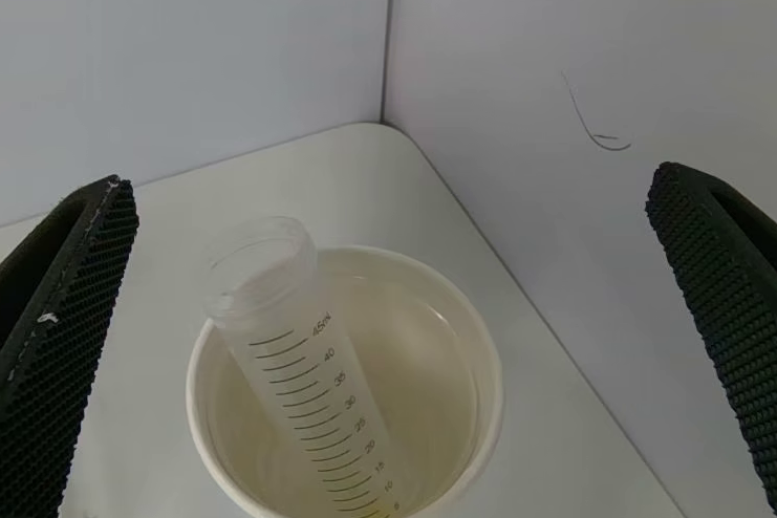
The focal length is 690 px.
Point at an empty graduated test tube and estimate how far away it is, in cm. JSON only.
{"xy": [302, 358], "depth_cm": 18.0}
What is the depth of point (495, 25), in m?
0.24
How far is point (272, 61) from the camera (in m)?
0.31
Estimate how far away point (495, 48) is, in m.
0.25
